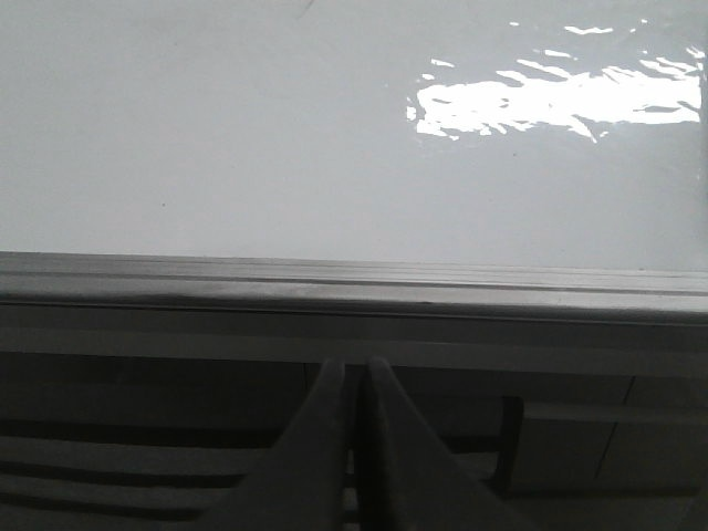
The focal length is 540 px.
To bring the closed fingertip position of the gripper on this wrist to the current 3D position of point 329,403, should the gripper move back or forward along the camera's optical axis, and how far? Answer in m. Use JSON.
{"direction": "back", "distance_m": 0.025}

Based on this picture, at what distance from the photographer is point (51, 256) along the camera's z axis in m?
0.246

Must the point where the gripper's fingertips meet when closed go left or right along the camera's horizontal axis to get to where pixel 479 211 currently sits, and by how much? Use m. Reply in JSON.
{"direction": "right", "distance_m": 0.056}

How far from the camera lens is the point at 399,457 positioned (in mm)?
77

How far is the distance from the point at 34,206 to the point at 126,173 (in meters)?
0.045

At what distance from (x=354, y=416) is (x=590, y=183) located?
0.186m

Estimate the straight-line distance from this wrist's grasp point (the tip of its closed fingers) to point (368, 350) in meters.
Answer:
0.152

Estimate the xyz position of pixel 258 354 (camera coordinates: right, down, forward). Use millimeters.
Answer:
(-50, 58, 285)

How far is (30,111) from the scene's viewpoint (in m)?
0.269

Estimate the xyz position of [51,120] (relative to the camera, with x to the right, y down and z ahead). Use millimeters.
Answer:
(-147, -60, 268)

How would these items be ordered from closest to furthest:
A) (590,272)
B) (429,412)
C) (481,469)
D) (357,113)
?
1. (590,272)
2. (357,113)
3. (429,412)
4. (481,469)

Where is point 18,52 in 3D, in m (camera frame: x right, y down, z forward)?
(-0.169, -0.096, 0.276)

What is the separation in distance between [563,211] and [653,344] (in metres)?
0.073

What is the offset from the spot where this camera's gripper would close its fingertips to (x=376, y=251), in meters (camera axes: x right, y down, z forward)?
(0.010, -0.029, 0.127)

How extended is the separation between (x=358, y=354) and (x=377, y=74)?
0.136m

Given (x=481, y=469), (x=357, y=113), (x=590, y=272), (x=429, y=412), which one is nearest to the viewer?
(x=590, y=272)

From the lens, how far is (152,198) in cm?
25.5

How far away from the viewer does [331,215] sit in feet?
0.814

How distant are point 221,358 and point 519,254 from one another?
0.164 m

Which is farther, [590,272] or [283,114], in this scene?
[283,114]

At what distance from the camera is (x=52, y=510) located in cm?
41.8

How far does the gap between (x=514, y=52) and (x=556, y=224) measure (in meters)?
0.084

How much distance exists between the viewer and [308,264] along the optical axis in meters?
0.239

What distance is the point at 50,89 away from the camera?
27.1cm

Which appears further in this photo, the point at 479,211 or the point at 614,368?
the point at 614,368

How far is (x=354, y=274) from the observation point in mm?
234
